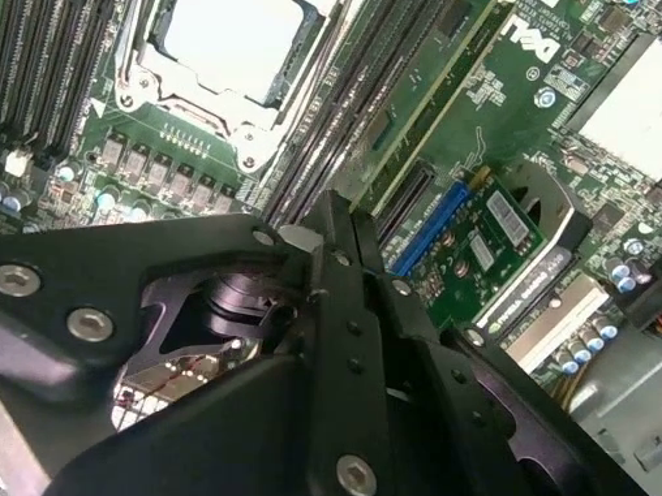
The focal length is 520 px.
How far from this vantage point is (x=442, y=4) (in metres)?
0.191

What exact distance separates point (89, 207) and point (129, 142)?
0.040 metres

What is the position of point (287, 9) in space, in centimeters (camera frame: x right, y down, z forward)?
(-1.6, -8.7, 18.8)

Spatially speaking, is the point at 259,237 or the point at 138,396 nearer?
the point at 259,237

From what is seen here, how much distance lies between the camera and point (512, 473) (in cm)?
7.8

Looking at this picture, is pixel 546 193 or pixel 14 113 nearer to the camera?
pixel 546 193

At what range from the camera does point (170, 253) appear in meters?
0.093

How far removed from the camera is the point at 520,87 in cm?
21.0

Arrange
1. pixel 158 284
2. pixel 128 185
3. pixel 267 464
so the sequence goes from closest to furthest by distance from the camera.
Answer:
pixel 267 464, pixel 158 284, pixel 128 185

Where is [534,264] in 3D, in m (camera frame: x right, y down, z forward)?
(0.066, 0.006, 0.170)

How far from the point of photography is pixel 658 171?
217 millimetres

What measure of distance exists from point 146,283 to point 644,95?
0.655 feet

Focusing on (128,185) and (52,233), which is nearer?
(52,233)

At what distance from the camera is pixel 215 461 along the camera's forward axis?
64 mm

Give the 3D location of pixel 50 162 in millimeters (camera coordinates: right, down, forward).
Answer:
(-116, -36, 207)

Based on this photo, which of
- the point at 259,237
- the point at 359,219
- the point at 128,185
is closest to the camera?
the point at 259,237

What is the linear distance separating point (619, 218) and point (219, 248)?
0.205 meters

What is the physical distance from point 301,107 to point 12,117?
0.396 feet

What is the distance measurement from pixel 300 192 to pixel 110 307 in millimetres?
160

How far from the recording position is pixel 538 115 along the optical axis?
216 mm

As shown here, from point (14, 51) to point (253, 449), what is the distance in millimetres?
202

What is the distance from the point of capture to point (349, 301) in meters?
0.106

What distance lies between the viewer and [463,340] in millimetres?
121
